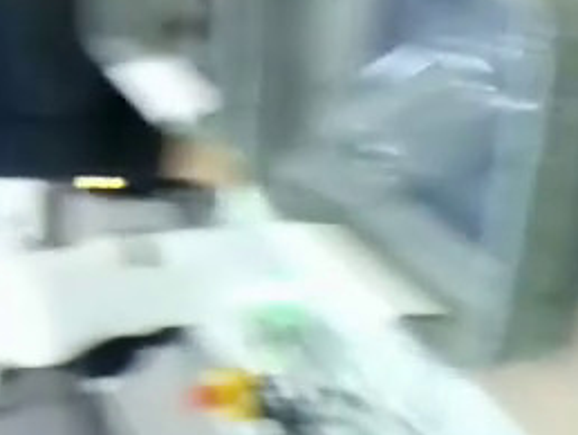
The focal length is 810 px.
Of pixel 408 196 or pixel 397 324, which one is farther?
pixel 408 196

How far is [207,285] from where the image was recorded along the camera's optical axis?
969 millimetres

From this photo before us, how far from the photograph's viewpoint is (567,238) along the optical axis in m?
0.399

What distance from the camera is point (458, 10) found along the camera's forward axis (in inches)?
20.52

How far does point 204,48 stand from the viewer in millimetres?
864

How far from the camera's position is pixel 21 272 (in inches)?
36.07

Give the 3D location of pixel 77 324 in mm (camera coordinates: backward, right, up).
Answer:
(-931, -249, -120)

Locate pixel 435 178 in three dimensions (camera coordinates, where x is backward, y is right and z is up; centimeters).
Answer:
(-55.6, 10.0, 2.8)

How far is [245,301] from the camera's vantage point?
0.968m

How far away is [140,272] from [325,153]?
15.42 inches

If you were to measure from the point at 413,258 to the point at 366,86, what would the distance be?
139 mm

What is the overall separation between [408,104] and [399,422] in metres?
0.377

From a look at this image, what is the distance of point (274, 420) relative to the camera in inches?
39.69

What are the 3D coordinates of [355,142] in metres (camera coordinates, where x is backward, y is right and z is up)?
(-0.629, 0.050, 0.058)

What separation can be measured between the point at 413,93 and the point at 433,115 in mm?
26

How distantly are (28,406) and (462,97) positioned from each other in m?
3.849

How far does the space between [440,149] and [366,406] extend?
1.308ft

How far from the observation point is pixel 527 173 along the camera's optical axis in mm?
357

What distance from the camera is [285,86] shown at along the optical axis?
2.015 ft
